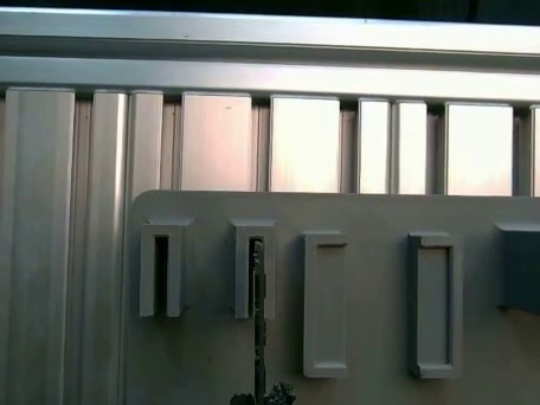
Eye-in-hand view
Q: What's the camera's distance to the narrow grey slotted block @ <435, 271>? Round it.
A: The narrow grey slotted block @ <435, 271> sits about 19 cm away.
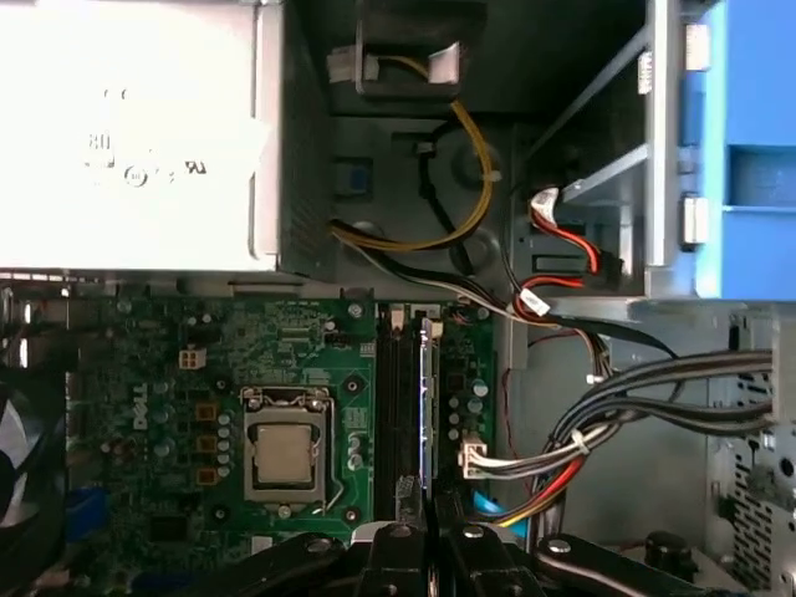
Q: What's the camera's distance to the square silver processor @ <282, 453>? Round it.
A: The square silver processor @ <282, 453> sits about 28 cm away.
